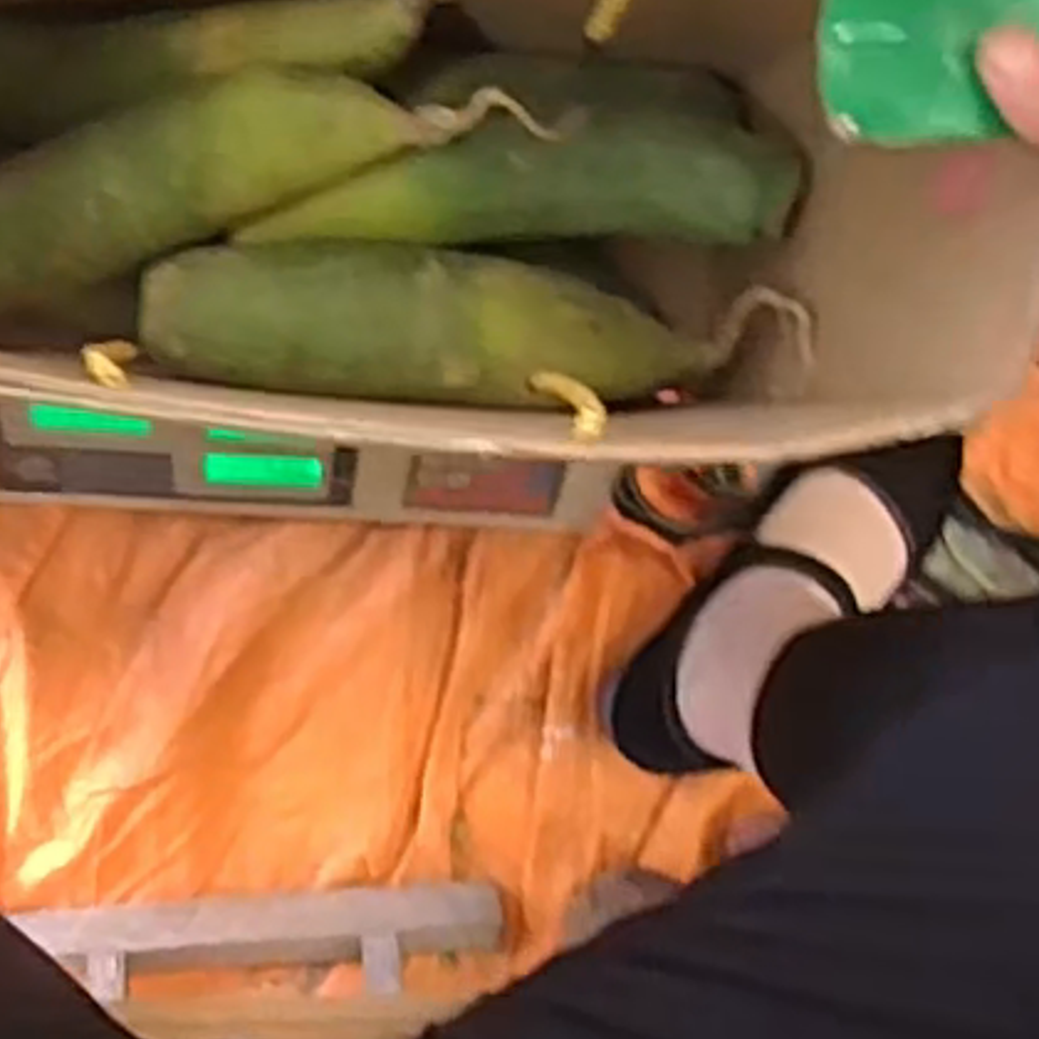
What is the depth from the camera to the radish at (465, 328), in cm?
51.4
